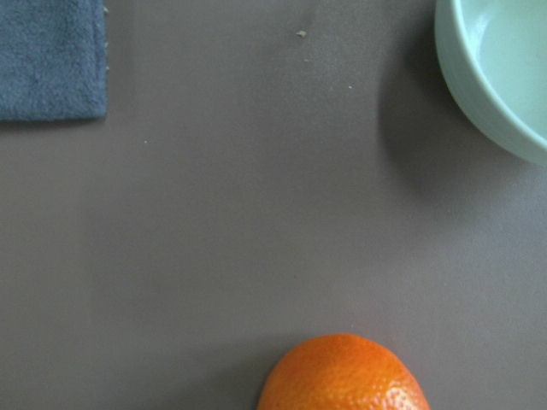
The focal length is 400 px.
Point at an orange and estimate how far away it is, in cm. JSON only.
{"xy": [333, 371], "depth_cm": 14.4}
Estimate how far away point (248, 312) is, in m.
0.189
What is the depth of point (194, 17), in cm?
19.5
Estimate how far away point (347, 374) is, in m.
0.142
